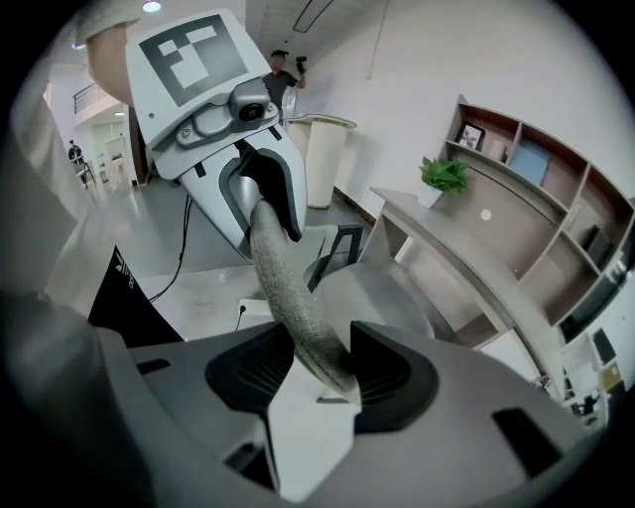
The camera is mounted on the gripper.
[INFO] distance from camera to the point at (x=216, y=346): 2 inches
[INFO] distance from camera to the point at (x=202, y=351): 2 inches
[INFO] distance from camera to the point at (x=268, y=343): 3 inches
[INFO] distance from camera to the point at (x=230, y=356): 2 inches
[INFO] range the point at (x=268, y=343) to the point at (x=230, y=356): 1 inch
